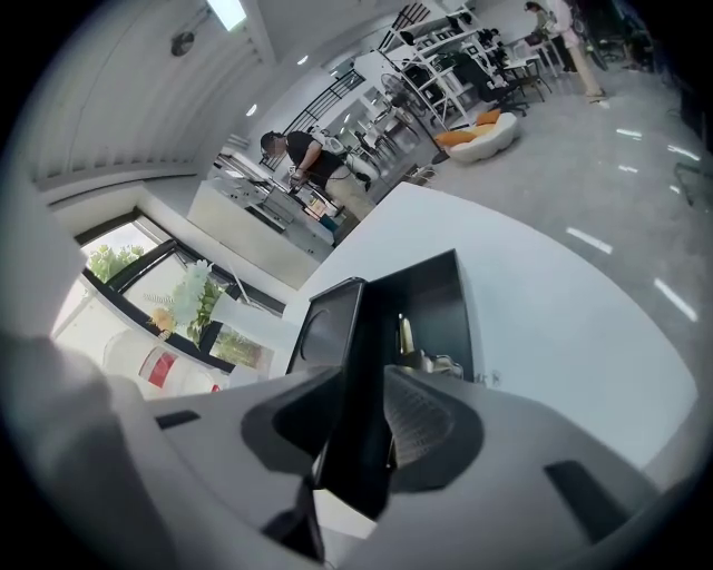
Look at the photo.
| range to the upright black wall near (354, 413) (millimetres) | 154 |
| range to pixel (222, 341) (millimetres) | 1165 |
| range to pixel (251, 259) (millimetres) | 1463 |
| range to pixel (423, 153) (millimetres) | 2388 |
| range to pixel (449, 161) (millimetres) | 1809 |
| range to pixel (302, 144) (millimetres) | 1191 |
